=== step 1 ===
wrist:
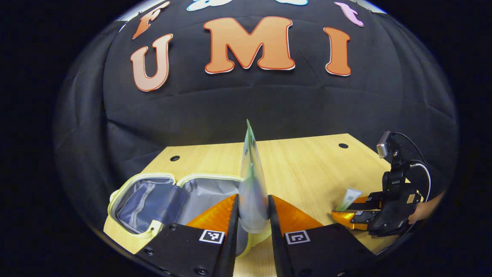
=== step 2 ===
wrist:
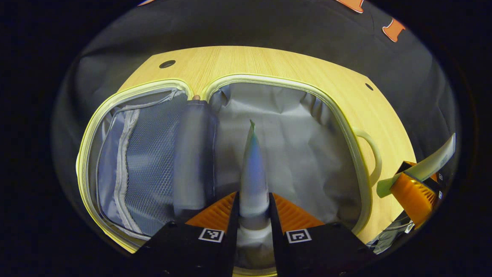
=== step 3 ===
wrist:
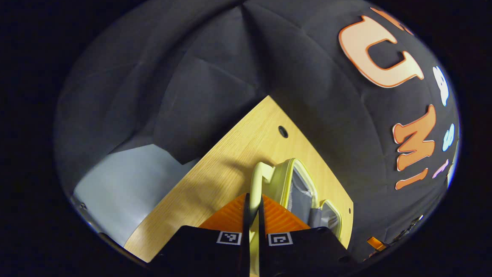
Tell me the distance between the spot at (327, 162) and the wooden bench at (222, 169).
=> 63.7cm.
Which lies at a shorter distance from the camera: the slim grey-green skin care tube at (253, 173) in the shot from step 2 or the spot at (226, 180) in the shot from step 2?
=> The slim grey-green skin care tube at (253, 173) in the shot from step 2.
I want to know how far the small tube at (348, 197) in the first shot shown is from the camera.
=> 21.3cm.
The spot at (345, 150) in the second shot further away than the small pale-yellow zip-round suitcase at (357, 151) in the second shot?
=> Yes.
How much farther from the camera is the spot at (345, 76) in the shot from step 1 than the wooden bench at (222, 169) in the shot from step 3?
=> 15.2cm.
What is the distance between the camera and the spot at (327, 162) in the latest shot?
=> 64.8cm.
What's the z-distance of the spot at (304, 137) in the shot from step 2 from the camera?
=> 21.5cm.
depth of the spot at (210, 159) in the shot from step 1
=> 60.0cm.
